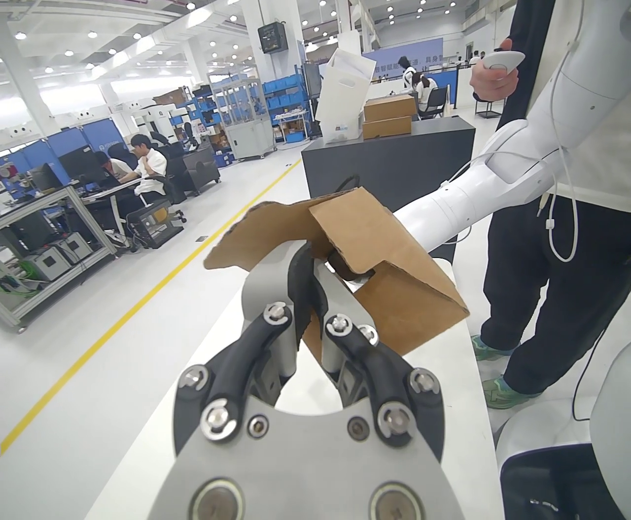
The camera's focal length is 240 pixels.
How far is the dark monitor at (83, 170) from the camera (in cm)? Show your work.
True size ~ 35.5 cm
Edges: (73, 150), (91, 183)
Apparent size = sqrt((91 - 73)**2 + (183 - 150)**2) = 38 px
Depth = focal length * true size / apparent size = 240 * 35.5 / 38 = 224.2 cm
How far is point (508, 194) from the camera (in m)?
0.376
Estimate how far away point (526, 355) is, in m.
0.767
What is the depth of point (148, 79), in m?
5.608
